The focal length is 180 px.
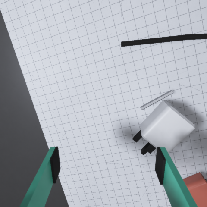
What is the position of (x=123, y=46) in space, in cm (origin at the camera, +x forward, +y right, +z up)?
(20.4, 2.3, 6.5)

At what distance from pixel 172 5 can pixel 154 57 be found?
0.056 meters

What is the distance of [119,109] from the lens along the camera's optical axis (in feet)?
0.743

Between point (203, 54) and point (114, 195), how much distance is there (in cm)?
21.6

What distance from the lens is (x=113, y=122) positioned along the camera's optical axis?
232 millimetres

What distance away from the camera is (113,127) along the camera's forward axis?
0.234 metres

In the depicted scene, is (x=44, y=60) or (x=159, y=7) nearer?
(x=159, y=7)

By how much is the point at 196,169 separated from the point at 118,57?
0.170 metres

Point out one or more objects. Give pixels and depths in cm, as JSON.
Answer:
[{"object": "plug", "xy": [203, 189], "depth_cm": 21.4}, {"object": "charger", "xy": [164, 128], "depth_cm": 18.8}]

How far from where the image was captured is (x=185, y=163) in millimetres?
230

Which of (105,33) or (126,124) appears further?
(126,124)

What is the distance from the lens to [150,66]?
209 millimetres

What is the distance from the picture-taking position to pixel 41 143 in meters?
1.097

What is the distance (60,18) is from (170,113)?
0.541 feet

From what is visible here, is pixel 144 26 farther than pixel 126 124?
No

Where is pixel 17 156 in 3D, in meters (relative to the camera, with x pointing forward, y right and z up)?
(1.146, -0.556, -0.343)

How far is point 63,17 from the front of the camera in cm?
21.1

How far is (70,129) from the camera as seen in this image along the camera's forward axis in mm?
243
